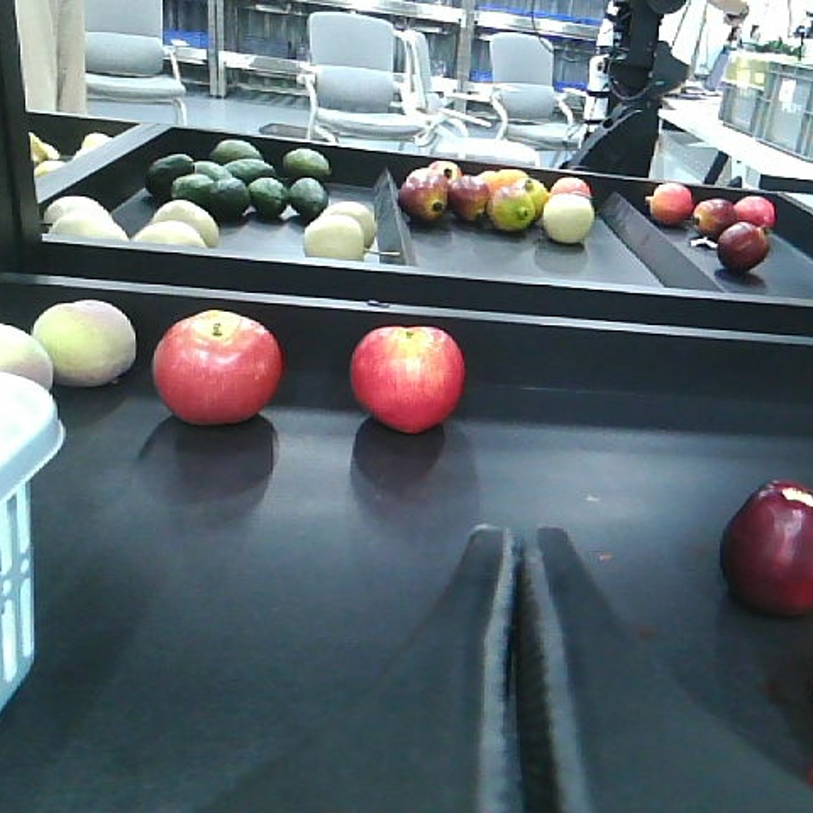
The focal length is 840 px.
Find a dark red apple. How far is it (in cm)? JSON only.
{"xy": [783, 537], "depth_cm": 53.6}
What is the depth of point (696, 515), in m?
0.671
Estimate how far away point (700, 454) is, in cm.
77.0
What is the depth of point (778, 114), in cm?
236.3
